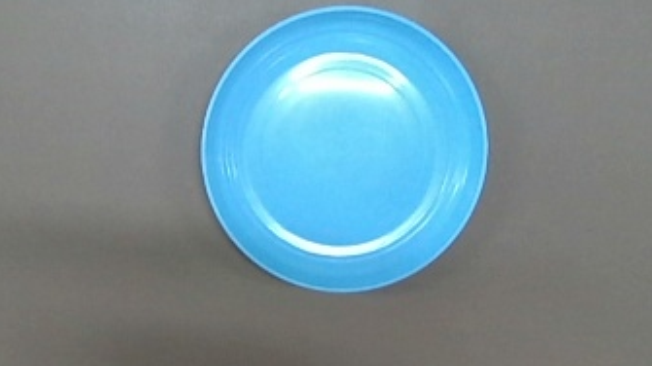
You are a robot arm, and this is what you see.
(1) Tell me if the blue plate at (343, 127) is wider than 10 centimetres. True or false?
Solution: True
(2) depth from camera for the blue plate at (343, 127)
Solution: 21.2 inches
